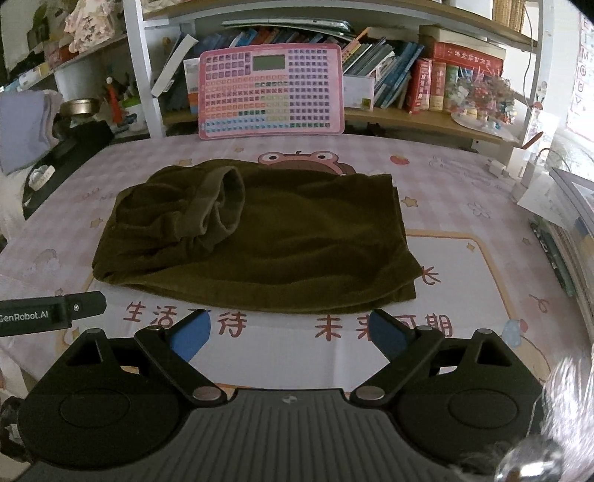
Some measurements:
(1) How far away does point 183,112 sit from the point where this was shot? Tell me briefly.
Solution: The z-distance from the camera to point 183,112 is 62.3 centimetres.
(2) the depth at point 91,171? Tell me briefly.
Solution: Point 91,171 lies at roughly 52.4 centimetres from the camera.
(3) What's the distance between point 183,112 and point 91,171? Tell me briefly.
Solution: A straight line from point 183,112 to point 91,171 would be 28.0 centimetres long.
